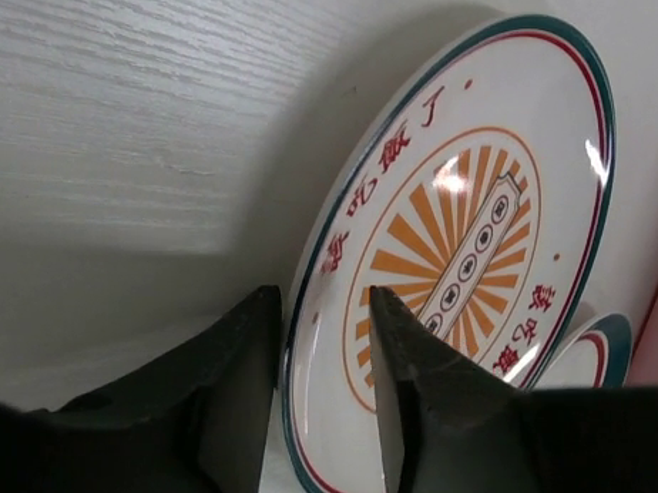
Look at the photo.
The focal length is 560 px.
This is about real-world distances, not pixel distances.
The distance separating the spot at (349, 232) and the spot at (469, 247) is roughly 66 millimeters.
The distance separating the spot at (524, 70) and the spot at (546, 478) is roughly 164 millimeters.
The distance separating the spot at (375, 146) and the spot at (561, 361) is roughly 227 millimeters.
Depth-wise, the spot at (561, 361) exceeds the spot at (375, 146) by 172 millimeters.
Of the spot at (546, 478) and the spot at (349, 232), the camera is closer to the spot at (546, 478).
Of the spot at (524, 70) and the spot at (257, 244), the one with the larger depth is the spot at (524, 70).
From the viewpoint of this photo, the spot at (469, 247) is 198 millimeters away.
